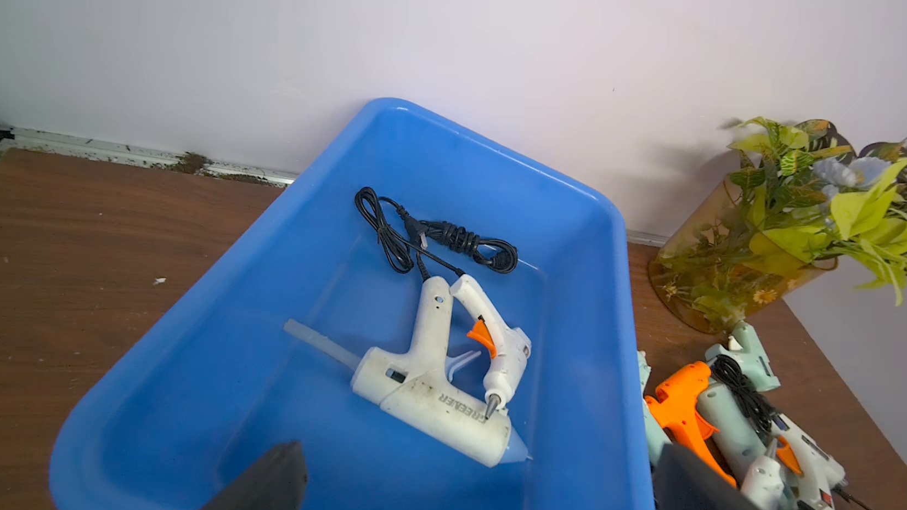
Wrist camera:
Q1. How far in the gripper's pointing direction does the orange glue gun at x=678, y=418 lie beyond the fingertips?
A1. 21.5 cm

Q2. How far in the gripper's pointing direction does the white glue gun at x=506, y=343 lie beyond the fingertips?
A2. 21.3 cm

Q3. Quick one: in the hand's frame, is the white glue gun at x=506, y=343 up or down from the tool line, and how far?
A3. Down: 15.4 cm

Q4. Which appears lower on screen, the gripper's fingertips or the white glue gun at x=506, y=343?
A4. The gripper's fingertips

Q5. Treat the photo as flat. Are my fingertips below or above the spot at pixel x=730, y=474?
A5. Above

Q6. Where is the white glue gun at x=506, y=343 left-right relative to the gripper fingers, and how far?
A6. Right: 3.3 cm

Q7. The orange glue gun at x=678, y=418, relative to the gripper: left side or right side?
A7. Right

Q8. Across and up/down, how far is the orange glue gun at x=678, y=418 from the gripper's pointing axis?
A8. Right: 22.4 cm and down: 25.4 cm

